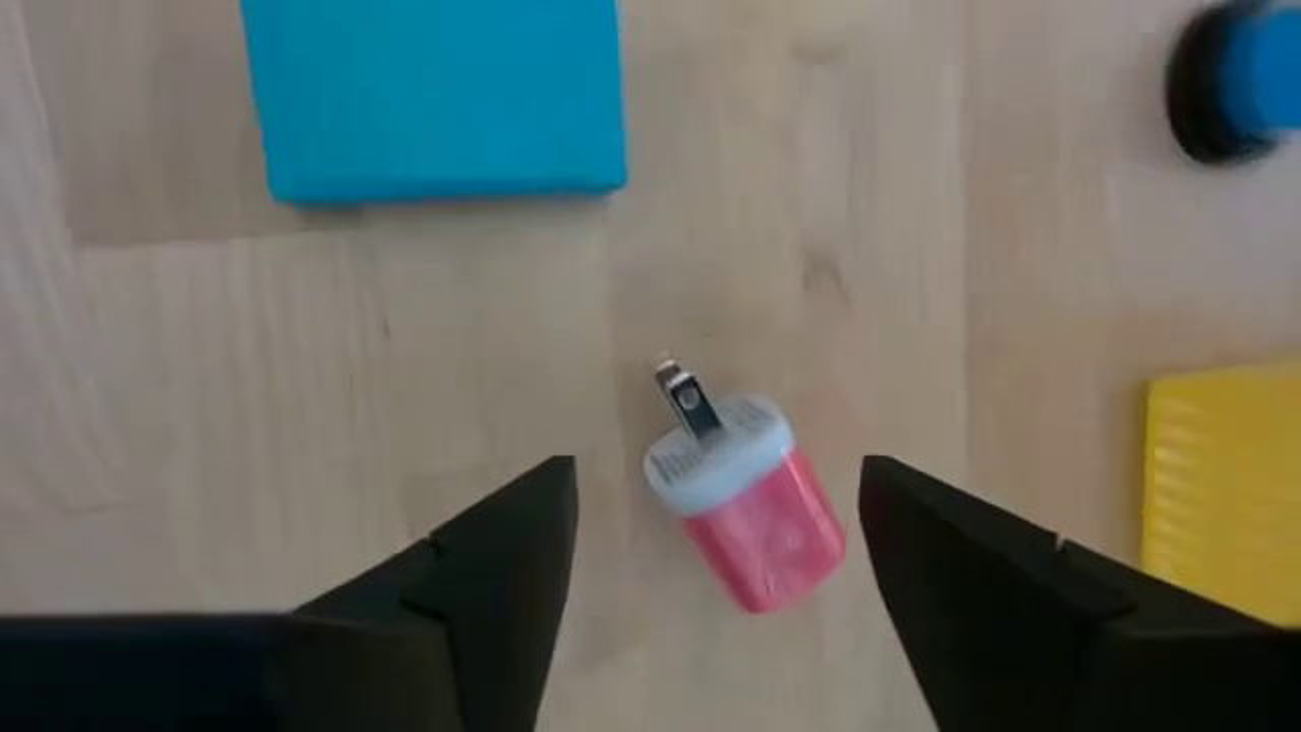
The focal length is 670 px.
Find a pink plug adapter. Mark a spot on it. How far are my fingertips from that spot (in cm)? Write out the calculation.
Where the fingertips would meet: pixel (717, 487), depth ≈ 10.9 cm
Pink plug adapter: pixel (742, 505), depth ≈ 12.7 cm
Forward = object depth - fingertip depth = 12.7 - 10.9 = 1.8 cm
Right of the fingertips ≈ 0.7 cm
Down from the fingertips ≈ 0.7 cm
Distance = √(forward² + right² + down²) = √(1.8² + 0.7² + 0.7²) = 2.1 cm
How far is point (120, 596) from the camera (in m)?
0.12
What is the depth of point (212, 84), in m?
0.12
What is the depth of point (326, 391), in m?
0.13
